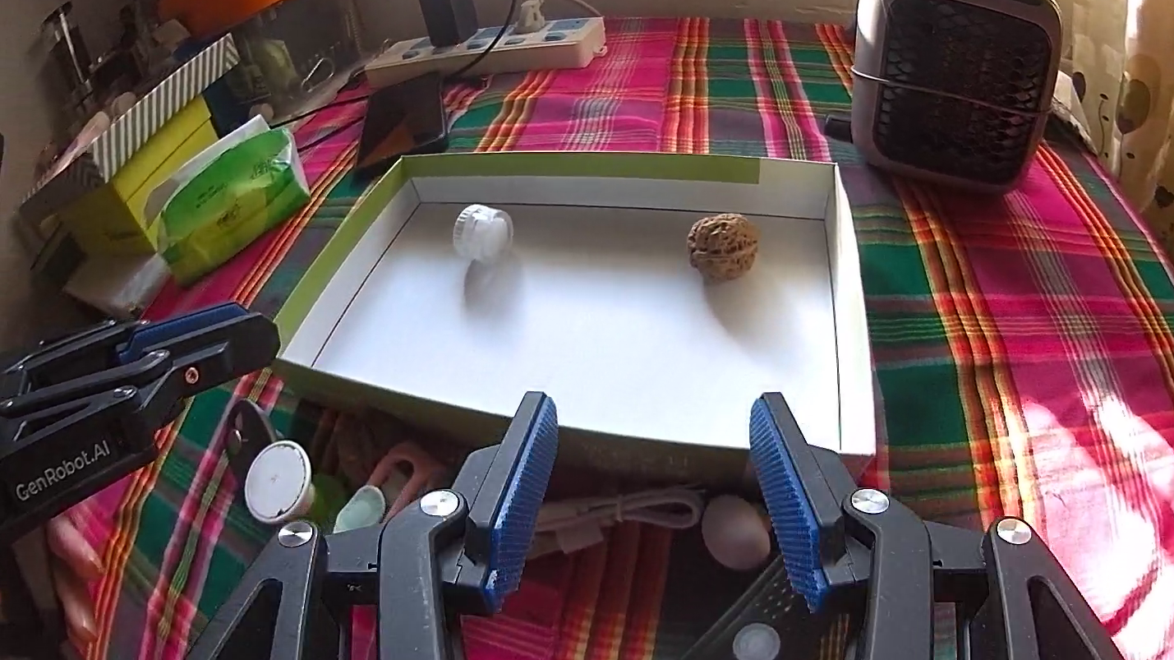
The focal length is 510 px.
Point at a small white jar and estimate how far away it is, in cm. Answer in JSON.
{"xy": [481, 234], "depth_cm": 22.9}
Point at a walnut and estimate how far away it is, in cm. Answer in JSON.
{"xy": [723, 239], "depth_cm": 20.6}
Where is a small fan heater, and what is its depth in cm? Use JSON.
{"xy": [952, 79], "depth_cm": 21.3}
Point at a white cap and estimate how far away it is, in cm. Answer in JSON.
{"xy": [278, 482], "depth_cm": 13.4}
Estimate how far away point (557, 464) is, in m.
0.165
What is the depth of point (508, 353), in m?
0.206
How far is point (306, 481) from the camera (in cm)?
13.5
